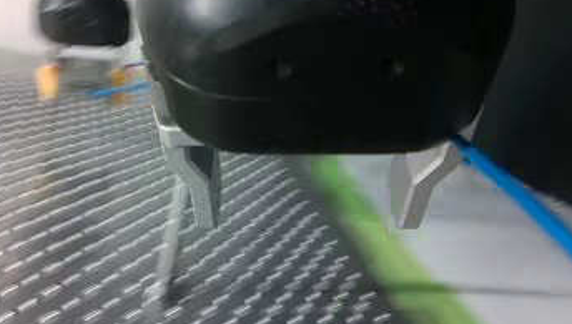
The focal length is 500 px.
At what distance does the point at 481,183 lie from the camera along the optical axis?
62.8cm

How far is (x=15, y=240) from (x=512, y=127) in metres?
0.650

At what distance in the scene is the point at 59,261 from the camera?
0.924 ft

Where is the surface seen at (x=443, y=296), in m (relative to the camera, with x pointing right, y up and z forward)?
(0.109, -0.094, 0.350)

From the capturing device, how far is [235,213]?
0.381 meters

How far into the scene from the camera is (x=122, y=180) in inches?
15.11

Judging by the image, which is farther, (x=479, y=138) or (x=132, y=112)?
(x=479, y=138)

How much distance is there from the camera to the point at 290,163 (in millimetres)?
499

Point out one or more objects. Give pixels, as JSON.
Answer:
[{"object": "thin post", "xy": [170, 231]}]

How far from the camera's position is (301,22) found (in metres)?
0.074

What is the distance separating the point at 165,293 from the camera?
0.907ft

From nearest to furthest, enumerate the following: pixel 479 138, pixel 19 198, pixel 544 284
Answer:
pixel 19 198
pixel 544 284
pixel 479 138

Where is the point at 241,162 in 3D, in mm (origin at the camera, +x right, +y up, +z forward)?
(-42, 0, 474)

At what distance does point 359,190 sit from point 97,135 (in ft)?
0.813

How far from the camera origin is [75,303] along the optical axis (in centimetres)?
25.5

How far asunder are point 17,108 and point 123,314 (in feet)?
0.939

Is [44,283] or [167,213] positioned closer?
[44,283]

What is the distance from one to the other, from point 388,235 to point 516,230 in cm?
17.2
